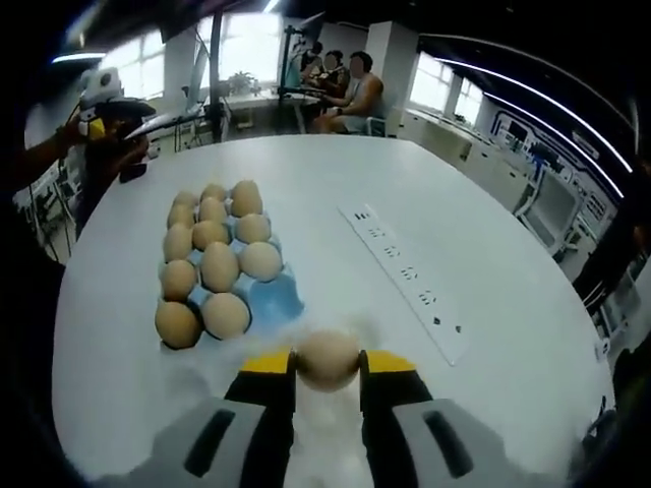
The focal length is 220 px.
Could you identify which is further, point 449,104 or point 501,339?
point 449,104

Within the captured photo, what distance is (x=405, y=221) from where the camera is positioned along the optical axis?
14.21 inches

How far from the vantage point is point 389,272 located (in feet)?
0.879

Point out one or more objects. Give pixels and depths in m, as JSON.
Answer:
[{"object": "blue egg tray", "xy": [277, 298], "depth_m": 0.188}, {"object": "white tray", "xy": [405, 272], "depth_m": 0.271}, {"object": "glossy white bench", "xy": [488, 244], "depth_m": 0.362}, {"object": "smooth tan egg", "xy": [328, 358], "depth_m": 0.098}]

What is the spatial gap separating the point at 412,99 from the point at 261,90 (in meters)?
3.721

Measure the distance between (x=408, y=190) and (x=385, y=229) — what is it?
0.615 feet

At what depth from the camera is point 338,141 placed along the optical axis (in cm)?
66.1

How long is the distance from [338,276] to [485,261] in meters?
0.288

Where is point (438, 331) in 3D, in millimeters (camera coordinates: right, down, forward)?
(128, 94, 211)

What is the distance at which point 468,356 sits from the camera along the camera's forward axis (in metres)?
0.189

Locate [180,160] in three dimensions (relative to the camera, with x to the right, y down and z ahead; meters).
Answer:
(-0.416, -0.257, 0.458)

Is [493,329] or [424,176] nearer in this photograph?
[493,329]

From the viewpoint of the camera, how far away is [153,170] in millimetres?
414

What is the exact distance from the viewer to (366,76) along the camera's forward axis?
147.1 centimetres

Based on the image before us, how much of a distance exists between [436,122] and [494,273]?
9.772 ft

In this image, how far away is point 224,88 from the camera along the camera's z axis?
196.4 centimetres

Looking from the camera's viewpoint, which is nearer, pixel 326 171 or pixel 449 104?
pixel 326 171

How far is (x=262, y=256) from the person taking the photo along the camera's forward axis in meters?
0.197
